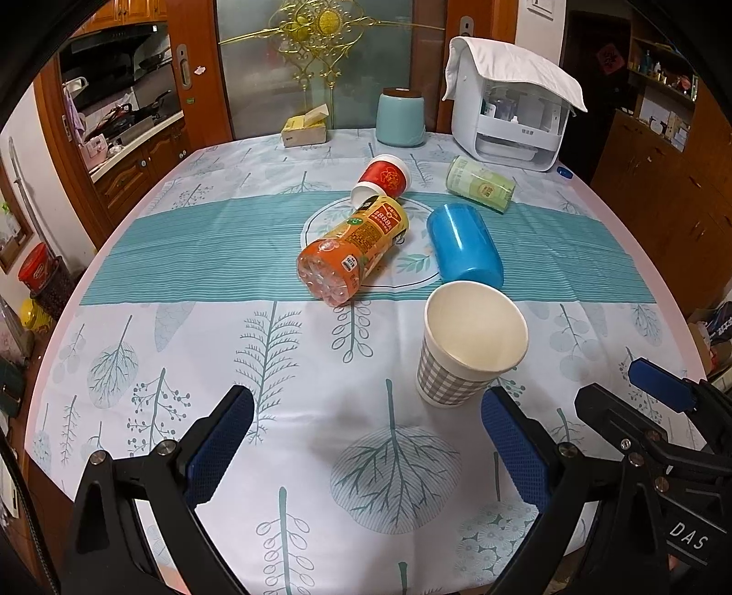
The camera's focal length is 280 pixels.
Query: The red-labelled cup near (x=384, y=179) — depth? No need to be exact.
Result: 0.34 m
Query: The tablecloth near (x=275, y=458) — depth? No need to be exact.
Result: 0.19 m
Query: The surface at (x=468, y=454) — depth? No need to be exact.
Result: 0.19 m
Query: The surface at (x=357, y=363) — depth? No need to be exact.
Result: 0.24 m
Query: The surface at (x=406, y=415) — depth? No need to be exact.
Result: 0.21 m
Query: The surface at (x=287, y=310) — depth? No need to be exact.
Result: 0.28 m
